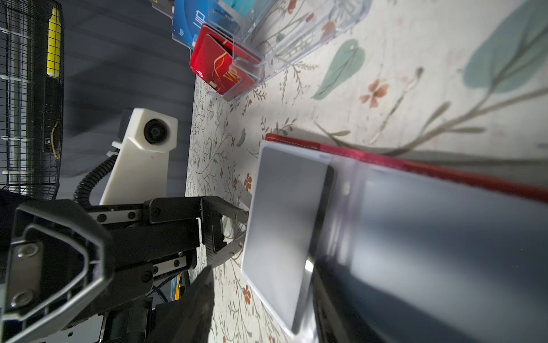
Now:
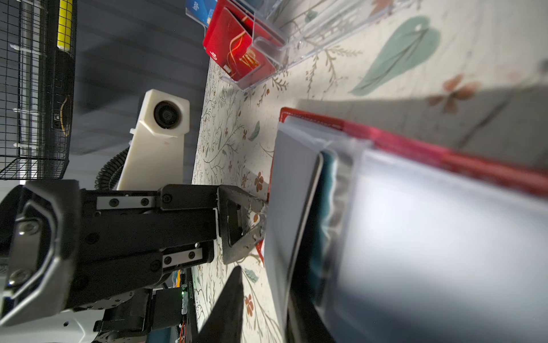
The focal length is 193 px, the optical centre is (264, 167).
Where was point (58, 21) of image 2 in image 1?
[47, 50]
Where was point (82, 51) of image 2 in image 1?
[70, 76]
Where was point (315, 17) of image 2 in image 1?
[283, 38]
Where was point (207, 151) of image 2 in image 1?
[198, 162]
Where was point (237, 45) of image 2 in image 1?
[220, 64]
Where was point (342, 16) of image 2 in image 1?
[302, 38]
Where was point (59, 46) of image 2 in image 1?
[49, 73]
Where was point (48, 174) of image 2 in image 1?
[39, 198]
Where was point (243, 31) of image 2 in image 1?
[224, 52]
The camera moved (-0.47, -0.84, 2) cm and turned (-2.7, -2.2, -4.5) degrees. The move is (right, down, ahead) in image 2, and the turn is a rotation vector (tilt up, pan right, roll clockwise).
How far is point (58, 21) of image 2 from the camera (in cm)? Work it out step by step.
Same point in image 1: (47, 50)
Lens distortion: small, but non-square pixels can throw off triangulation
Estimated depth ~ 34.1 cm
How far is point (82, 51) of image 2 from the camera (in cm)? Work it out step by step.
Same point in image 1: (70, 76)
Lens distortion: small, but non-square pixels can throw off triangulation
Estimated depth ~ 46.9 cm
